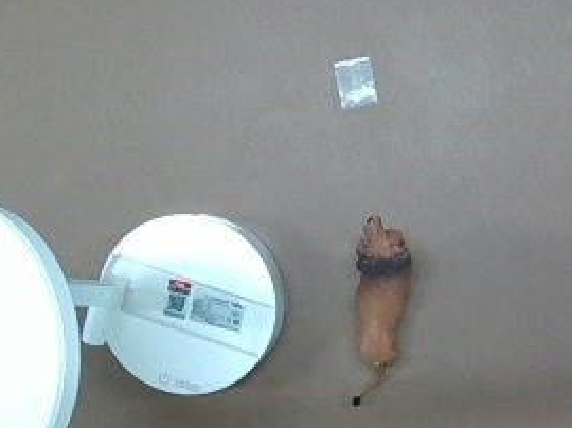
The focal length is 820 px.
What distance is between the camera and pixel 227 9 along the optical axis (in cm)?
56.1

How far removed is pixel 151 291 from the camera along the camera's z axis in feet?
1.762

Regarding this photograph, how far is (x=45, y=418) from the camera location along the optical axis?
31.1 cm

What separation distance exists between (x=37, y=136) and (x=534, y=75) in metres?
0.332

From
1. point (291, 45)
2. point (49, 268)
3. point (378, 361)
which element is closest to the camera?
point (49, 268)

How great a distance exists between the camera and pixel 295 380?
0.556m

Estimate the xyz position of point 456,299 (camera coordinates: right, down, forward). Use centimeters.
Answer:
(11.4, 5.7, 53.9)

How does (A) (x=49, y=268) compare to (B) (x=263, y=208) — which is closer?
(A) (x=49, y=268)

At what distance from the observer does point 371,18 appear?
54.7 centimetres

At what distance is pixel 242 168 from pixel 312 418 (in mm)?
175

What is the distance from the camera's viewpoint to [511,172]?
533 mm

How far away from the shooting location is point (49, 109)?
0.581 meters

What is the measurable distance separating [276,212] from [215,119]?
0.239ft

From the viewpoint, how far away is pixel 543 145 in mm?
530

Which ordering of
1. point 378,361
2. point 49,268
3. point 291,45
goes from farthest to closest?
point 291,45, point 378,361, point 49,268

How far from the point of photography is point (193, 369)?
0.532 metres

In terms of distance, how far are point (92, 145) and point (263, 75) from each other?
125 millimetres

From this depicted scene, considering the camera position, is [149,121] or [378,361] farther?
[149,121]

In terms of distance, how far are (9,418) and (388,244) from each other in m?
0.239

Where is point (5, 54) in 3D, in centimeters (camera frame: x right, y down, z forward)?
(-18.4, -10.3, 58.5)

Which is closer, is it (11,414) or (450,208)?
(11,414)

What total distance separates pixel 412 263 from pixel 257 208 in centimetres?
10.9

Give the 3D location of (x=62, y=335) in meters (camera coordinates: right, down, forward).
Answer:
(-0.082, 0.046, 0.310)
